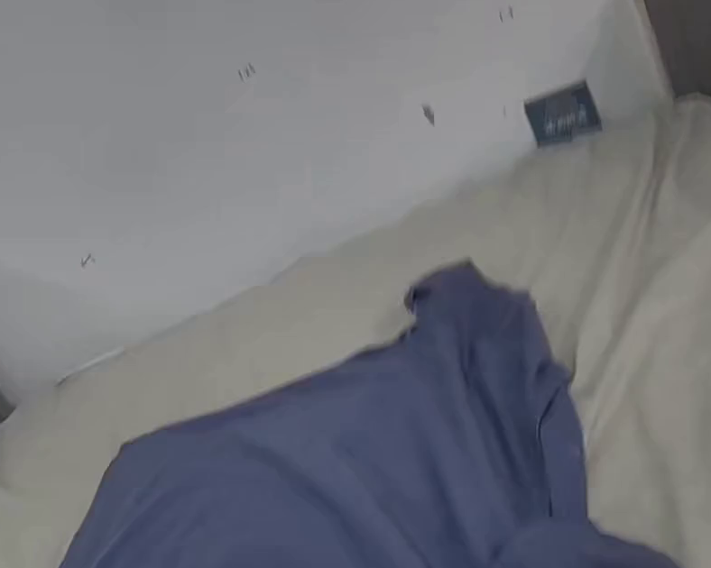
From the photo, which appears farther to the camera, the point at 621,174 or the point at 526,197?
the point at 526,197

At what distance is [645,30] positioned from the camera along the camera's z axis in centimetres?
105.0

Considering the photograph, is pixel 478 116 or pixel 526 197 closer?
pixel 526 197

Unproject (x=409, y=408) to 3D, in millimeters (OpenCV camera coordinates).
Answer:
(51, 116, 469)

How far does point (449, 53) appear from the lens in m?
1.14

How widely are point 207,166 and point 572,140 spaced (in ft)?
2.89

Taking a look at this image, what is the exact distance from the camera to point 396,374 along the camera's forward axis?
52.9cm

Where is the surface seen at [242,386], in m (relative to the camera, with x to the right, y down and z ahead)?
(-0.160, 0.141, 0.697)

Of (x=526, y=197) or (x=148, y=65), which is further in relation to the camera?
(x=148, y=65)

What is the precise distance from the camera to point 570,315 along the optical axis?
49.4 centimetres

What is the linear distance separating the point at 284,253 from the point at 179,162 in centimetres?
35.9

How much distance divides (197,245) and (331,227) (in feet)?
1.16

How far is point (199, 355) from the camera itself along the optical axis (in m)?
0.91

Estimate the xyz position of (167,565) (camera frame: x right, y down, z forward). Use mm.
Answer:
(-182, 264, 415)

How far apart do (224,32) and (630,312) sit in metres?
1.09

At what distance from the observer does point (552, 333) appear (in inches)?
19.17

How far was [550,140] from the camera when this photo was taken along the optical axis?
1.20m

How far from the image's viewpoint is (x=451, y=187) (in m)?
1.25

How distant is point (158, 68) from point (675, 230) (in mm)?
1152

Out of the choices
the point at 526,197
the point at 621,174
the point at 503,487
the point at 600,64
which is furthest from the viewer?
the point at 600,64

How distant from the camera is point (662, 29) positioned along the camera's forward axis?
95.2 centimetres

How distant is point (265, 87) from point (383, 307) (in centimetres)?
72.6

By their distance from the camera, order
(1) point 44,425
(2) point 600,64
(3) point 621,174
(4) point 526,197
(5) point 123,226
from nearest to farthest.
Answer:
1. (3) point 621,174
2. (4) point 526,197
3. (1) point 44,425
4. (2) point 600,64
5. (5) point 123,226
